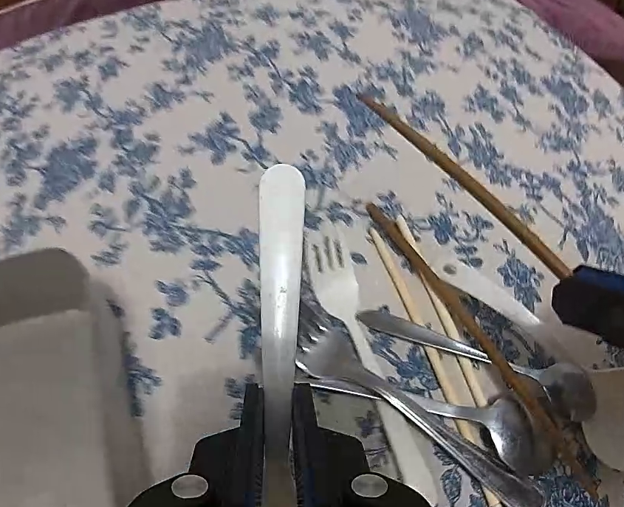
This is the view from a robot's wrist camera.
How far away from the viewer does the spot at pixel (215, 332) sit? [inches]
8.8in

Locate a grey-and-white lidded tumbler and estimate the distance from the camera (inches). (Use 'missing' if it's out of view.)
missing

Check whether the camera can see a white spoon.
yep

